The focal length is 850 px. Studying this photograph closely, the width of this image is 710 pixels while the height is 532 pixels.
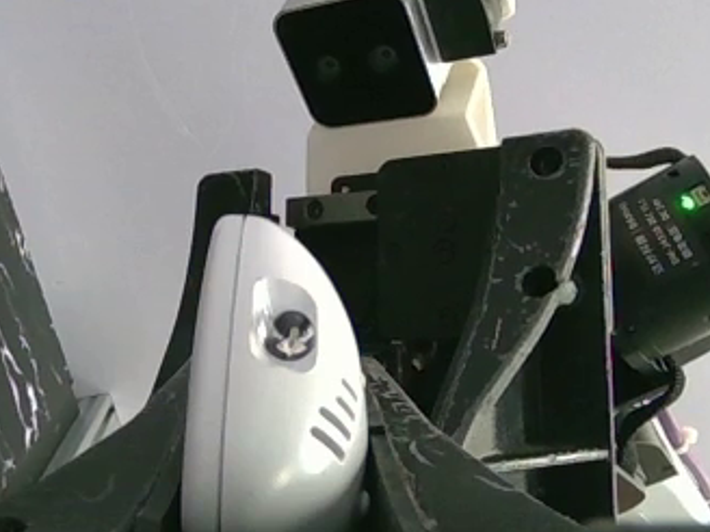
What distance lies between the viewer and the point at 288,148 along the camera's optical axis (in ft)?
2.445

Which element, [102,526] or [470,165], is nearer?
[102,526]

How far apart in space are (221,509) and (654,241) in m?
0.223

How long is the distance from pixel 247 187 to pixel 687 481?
11.78 inches

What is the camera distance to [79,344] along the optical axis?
0.749 metres

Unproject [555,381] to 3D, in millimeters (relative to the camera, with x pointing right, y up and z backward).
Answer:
(47, -28, -204)

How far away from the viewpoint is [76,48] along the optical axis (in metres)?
0.710

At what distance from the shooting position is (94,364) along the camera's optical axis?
0.769 metres

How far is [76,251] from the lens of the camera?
75.1cm

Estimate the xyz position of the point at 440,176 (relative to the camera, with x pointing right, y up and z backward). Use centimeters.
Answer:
(2.3, 2.4, -23.0)

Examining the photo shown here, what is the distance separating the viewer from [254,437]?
83 millimetres

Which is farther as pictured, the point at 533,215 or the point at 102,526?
the point at 533,215

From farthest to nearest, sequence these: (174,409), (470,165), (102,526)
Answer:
1. (470,165)
2. (174,409)
3. (102,526)

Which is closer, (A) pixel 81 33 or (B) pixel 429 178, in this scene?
(B) pixel 429 178

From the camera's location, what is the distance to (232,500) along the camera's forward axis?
0.080 m

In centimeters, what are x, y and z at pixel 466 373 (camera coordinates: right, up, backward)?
(2.3, -2.2, -17.5)

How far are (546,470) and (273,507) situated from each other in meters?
0.132

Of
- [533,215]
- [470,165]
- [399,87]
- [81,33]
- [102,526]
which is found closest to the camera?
[102,526]

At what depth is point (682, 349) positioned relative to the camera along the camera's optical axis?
0.300 m

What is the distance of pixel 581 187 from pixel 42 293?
1.907 ft

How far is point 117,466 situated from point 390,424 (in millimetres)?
35

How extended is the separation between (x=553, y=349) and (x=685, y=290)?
8.7 cm

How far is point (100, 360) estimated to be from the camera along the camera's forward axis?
2.546 feet
